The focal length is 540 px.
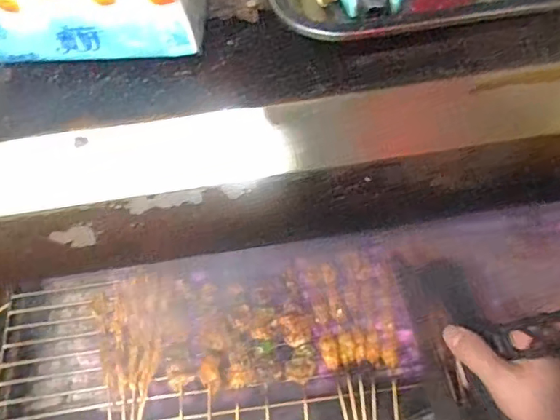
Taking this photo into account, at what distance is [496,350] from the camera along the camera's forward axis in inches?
15.56

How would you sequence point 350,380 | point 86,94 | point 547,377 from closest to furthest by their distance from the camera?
1. point 86,94
2. point 547,377
3. point 350,380

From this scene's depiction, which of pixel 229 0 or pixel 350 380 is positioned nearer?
pixel 229 0

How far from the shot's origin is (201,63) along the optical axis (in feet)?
1.087

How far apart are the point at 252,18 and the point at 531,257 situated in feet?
1.600

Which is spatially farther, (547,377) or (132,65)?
(547,377)

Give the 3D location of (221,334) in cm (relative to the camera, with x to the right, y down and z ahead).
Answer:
(-7.3, 15.4, 66.3)

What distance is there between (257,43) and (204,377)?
41.5 centimetres

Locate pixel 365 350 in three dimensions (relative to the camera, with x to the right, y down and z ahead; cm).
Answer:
(10.2, 16.8, 64.6)

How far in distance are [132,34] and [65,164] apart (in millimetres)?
94

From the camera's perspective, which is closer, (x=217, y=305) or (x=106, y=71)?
(x=106, y=71)

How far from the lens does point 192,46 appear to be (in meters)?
0.315

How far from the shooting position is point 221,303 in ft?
2.272

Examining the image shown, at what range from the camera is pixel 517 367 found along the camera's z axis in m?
0.384

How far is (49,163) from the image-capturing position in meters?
0.339

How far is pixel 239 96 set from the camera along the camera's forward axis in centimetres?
32.3

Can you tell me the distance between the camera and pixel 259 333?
0.667 m

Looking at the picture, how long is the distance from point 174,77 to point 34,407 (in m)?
0.540

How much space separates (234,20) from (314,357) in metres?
0.433

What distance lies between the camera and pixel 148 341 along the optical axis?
664 millimetres

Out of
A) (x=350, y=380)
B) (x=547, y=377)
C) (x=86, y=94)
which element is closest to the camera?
(x=86, y=94)

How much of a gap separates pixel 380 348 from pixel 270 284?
6.35 inches

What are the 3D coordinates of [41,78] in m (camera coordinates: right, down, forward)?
(-0.150, -0.082, 0.337)
